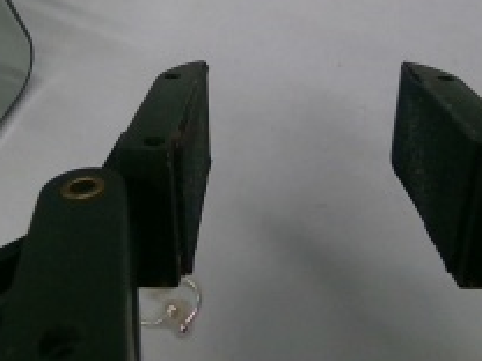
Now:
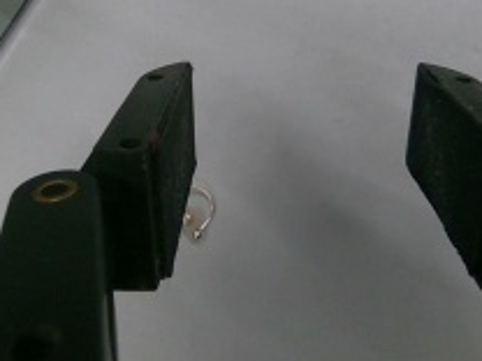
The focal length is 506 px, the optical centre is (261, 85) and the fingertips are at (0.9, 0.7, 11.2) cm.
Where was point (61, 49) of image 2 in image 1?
[50, 142]
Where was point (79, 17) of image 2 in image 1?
[70, 111]
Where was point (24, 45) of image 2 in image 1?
[13, 139]
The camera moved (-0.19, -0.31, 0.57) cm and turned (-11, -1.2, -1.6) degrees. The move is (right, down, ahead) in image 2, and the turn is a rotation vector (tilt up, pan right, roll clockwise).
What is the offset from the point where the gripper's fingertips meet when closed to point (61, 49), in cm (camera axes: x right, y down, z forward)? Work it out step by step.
In image 1: (50, 142)
Lens distortion: small, but the point shifts too little to triangulate reliably
Estimated depth ≈ 14.3 cm
Right of the camera = (x - centre x) * depth / focal length = (61 - 261) * 14.3 / 506 = -5.7 cm
Down from the camera = (y - centre y) * depth / focal length = (49 - 85) * 14.3 / 506 = -1.0 cm
From the fingertips = (right, down, depth) - fingertips = (-5.7, -1.0, 14.3) - (0.9, 0.7, 11.2) = (-6.6, -1.7, 3.1) cm
Is that point where the fingertips would close? no
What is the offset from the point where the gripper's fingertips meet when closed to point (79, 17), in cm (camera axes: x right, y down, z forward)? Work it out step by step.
In image 1: (70, 111)
Lens distortion: small
With the camera's turn undone = (70, 111) rotated by (11, 1.2, 1.6) degrees = (81, 8)
Disparity in y = 8 - 17 = -9 px, too small to triangulate
Estimated depth ≈ 14.6 cm
Right of the camera = (x - centre x) * depth / focal length = (79 - 261) * 14.6 / 506 = -5.3 cm
Down from the camera = (y - centre y) * depth / focal length = (17 - 85) * 14.6 / 506 = -2.0 cm
From the fingertips = (right, down, depth) - fingertips = (-5.3, -2.0, 14.6) - (0.9, 0.7, 11.2) = (-6.2, -2.7, 3.4) cm
Is that point where the fingertips would close? no
